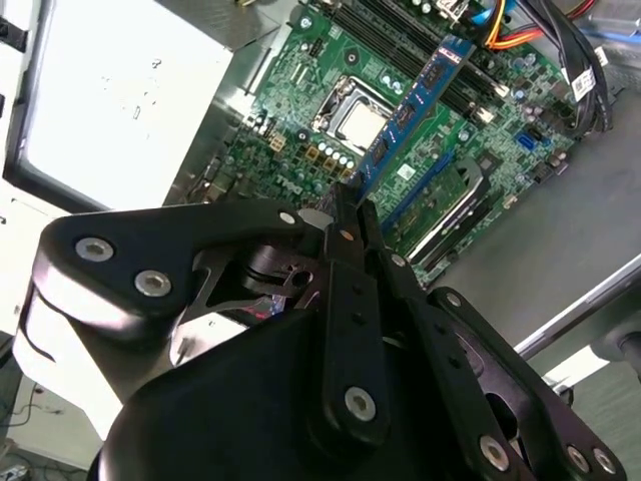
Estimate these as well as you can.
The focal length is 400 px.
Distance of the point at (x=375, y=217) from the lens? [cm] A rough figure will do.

The depth is 15 cm.

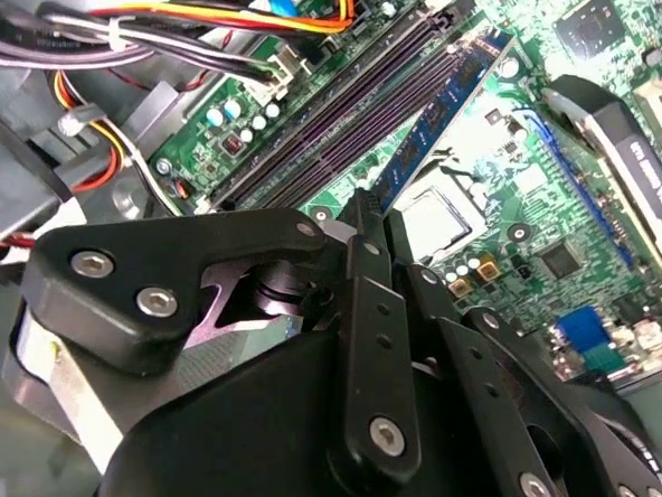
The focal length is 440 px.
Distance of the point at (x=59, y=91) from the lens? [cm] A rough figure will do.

The depth is 19 cm.

